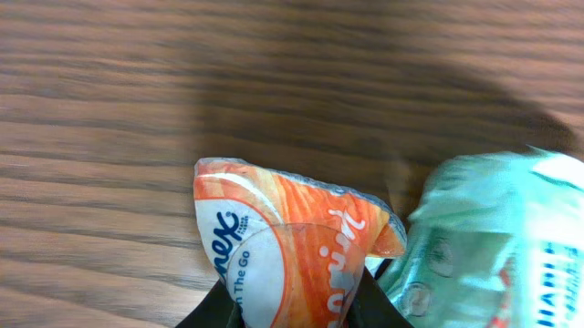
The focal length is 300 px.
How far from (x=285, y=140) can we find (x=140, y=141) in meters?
0.053

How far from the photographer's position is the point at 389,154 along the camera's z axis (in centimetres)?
10.9

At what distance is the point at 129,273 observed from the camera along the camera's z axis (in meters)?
0.113

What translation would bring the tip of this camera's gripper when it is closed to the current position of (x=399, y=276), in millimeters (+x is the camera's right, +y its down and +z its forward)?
(37, 5, 7)

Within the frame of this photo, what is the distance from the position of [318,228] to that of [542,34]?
108 mm

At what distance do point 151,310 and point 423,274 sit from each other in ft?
0.338

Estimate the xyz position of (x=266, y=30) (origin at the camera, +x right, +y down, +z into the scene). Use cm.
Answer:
(-1.0, -4.7, 10.4)

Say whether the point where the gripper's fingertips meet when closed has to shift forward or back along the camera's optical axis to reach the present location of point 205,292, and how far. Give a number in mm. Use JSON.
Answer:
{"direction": "forward", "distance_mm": 19}

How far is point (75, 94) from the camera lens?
0.348ft

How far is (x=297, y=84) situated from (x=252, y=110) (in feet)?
0.061

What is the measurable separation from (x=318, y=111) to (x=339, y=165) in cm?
2.1

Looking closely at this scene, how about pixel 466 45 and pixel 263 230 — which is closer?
pixel 263 230

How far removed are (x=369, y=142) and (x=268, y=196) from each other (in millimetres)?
51

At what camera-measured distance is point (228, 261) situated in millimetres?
69

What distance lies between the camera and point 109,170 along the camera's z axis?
109 mm

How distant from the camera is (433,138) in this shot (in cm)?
10.8

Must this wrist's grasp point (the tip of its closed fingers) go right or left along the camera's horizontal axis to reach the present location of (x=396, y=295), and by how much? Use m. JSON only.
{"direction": "right", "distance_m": 0.036}

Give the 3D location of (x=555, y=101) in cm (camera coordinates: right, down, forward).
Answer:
(9.5, -2.3, 10.7)

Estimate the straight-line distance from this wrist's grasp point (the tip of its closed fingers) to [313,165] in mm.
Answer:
37

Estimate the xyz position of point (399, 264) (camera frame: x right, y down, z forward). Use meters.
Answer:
(0.037, 0.035, 0.104)

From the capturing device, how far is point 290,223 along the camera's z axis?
0.071m

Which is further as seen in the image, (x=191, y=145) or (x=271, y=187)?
(x=191, y=145)

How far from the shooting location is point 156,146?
0.108 m

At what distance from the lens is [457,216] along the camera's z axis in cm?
9.9
